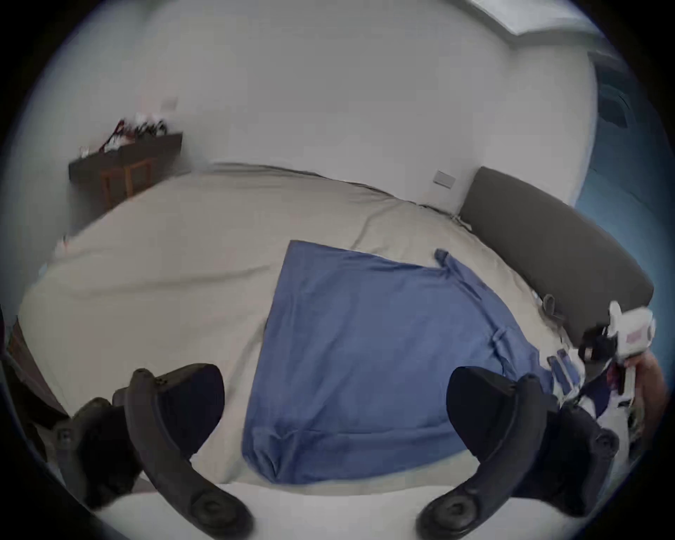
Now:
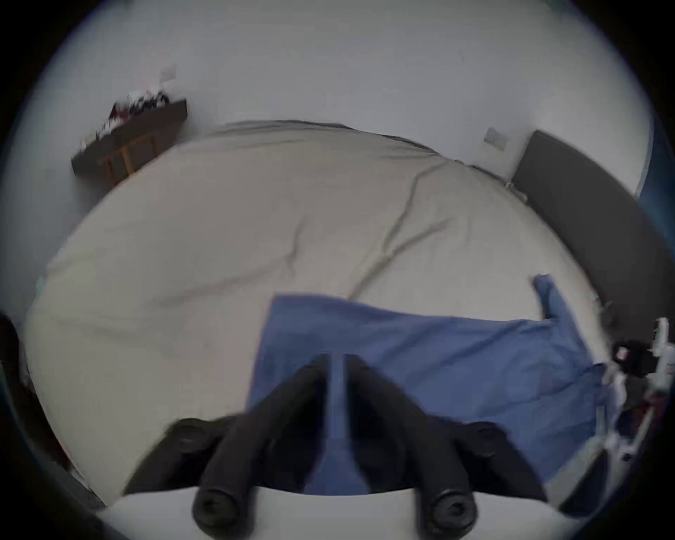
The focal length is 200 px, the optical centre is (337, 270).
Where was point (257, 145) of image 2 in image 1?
[253, 188]
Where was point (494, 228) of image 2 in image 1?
[429, 249]
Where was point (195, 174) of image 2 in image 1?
[212, 206]
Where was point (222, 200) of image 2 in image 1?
[241, 227]
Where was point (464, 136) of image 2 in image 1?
[416, 179]
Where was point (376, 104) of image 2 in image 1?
[344, 155]
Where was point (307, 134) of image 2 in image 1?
[289, 181]
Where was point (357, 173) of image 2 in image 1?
[327, 214]
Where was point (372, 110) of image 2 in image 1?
[341, 161]
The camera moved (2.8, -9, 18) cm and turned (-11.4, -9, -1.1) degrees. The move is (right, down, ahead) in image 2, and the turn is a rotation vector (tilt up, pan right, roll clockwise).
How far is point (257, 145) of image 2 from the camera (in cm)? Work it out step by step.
Same point in image 1: (253, 188)
Lens distortion: too large to triangulate
Estimated depth ≈ 51.3 cm
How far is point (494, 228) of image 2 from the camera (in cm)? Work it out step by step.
Same point in image 1: (429, 249)
Lens distortion: too large to triangulate
Estimated depth ≈ 42.1 cm
